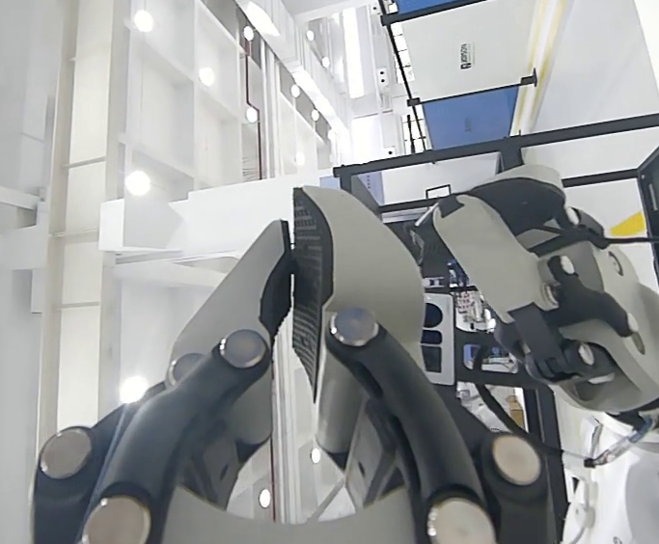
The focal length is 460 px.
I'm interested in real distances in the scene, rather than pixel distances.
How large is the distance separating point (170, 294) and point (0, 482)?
1487mm

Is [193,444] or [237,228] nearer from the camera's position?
[193,444]

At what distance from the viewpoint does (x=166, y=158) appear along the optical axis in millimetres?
3612

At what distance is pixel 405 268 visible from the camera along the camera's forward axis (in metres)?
0.107

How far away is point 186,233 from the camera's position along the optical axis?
3.068 metres

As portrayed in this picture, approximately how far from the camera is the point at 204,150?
406.7cm

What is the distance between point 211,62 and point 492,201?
15.002 feet

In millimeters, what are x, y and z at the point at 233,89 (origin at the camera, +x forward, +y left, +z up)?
(4365, 961, 1757)

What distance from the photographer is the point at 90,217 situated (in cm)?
276.0

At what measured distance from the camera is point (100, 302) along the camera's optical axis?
2.704 meters

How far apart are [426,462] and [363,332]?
0.083 feet

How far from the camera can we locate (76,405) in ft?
8.925

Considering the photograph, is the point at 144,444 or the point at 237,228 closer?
the point at 144,444

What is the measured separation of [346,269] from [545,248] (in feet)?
0.411

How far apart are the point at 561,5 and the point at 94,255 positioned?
120.80 inches

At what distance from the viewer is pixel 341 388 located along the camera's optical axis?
0.090 metres

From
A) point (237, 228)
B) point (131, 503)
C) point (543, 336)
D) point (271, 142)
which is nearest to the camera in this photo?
point (131, 503)

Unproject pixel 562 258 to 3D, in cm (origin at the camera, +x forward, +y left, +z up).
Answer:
(18.3, -8.9, 0.4)

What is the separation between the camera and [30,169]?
287.7 cm

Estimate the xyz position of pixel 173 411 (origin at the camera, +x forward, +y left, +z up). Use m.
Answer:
(0.076, 0.024, -0.022)

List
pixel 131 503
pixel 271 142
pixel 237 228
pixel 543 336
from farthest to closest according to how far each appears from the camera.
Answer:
pixel 271 142, pixel 237 228, pixel 543 336, pixel 131 503

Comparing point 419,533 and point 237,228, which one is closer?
point 419,533

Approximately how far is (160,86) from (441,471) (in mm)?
4095
